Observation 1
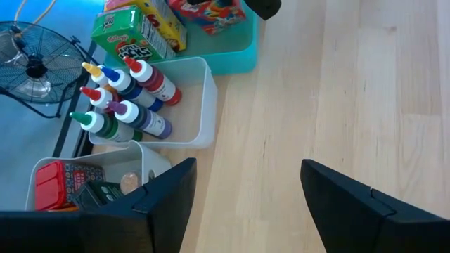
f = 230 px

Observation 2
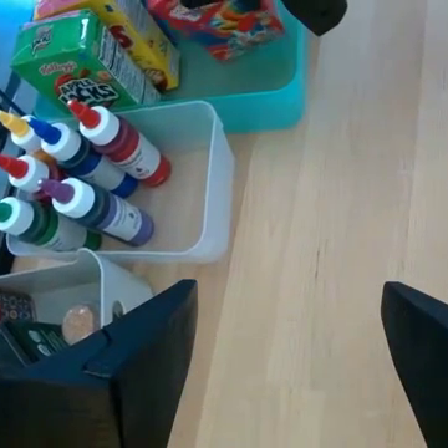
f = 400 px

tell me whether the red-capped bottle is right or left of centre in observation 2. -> left
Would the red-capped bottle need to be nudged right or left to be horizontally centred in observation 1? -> right
